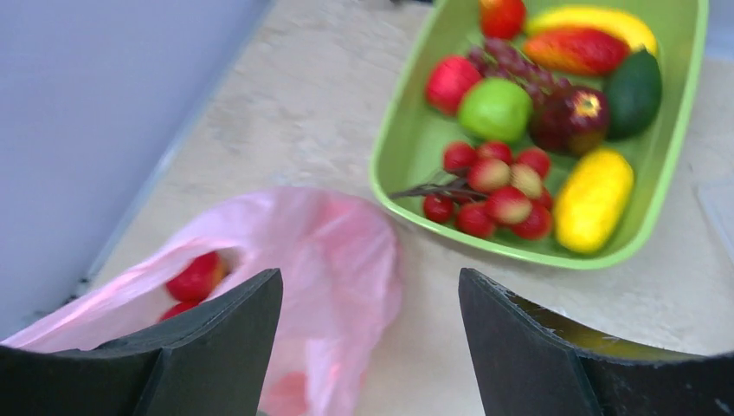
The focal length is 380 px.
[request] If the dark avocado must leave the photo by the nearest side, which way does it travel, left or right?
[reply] right
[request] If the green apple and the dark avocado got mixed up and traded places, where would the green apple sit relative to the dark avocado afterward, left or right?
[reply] right
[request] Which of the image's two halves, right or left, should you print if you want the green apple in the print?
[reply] right
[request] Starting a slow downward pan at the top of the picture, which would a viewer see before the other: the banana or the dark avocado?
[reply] the banana
